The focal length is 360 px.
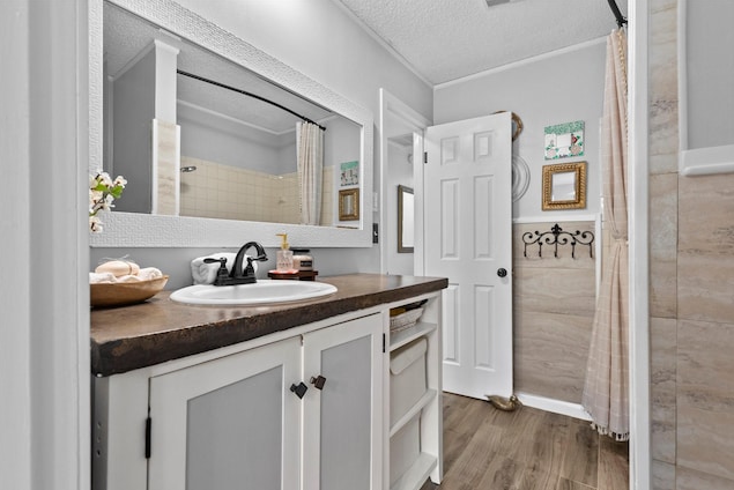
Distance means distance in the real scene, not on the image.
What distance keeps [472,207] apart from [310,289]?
1713 mm

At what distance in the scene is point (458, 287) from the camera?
2.74 metres

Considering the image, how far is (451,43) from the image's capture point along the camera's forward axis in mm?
2394

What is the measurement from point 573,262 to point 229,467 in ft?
7.70

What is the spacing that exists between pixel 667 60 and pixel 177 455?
148 centimetres

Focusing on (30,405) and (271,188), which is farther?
(271,188)

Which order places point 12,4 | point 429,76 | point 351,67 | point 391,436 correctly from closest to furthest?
point 12,4, point 391,436, point 351,67, point 429,76

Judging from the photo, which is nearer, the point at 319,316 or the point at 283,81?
the point at 319,316

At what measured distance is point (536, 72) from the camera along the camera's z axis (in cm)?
258

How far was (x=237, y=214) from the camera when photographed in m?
1.46

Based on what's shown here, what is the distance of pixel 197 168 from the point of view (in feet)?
4.36

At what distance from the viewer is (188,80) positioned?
1309 millimetres

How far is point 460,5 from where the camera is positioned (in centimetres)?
200

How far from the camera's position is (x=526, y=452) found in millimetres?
1951

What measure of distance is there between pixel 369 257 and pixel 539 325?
1315 mm

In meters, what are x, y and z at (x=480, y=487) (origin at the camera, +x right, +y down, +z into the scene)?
(0.53, 1.13, 1.68)

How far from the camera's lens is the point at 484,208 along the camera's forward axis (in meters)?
2.63

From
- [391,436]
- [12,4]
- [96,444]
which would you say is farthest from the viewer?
[391,436]

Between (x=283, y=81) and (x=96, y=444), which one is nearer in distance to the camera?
(x=96, y=444)

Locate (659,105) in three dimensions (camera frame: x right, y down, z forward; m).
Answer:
(0.78, -0.37, 0.96)

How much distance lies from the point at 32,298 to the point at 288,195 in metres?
1.40

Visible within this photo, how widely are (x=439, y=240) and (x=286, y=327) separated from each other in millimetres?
2094

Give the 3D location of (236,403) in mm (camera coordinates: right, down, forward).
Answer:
(-292, 355, 804)
